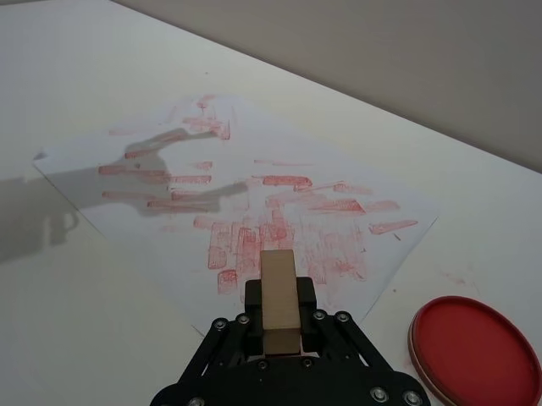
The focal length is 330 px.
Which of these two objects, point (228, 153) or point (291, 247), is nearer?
point (291, 247)

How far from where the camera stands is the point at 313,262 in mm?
220

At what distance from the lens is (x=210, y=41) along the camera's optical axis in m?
0.50

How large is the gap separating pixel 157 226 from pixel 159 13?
1.561ft

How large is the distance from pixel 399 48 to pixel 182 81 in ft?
0.82

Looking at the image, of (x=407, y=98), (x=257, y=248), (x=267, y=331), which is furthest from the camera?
(x=407, y=98)

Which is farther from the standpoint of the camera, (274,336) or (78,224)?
(78,224)

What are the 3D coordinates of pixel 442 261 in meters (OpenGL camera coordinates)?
(0.118, -0.041, -0.229)

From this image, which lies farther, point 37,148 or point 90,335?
point 37,148

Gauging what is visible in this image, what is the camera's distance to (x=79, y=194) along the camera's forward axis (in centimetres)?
25.0

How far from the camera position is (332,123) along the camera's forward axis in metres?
0.35

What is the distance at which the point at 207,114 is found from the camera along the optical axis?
1.133 ft

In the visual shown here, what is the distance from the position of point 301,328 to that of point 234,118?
0.816ft

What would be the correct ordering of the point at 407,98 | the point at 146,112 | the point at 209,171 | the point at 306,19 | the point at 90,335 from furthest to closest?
1. the point at 306,19
2. the point at 407,98
3. the point at 146,112
4. the point at 209,171
5. the point at 90,335

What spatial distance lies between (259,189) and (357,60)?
0.23 meters

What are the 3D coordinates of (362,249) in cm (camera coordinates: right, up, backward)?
(6.3, -3.3, -23.1)

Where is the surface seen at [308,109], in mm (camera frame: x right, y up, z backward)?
(40, 104, -370)

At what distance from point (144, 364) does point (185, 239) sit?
8.3cm

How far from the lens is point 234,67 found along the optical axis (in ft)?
1.44

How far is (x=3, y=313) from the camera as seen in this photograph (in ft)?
0.59

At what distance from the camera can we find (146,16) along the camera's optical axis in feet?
1.86

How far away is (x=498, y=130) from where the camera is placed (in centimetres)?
34.2

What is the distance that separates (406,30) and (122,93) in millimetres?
315
